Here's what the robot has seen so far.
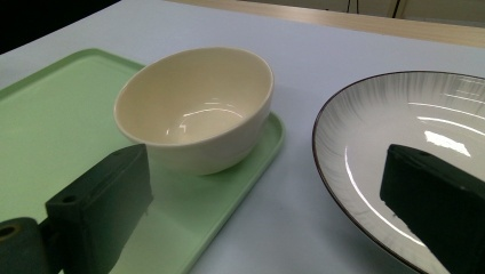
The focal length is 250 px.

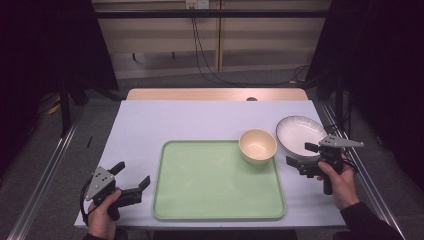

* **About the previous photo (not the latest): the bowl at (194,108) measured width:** 115 mm.
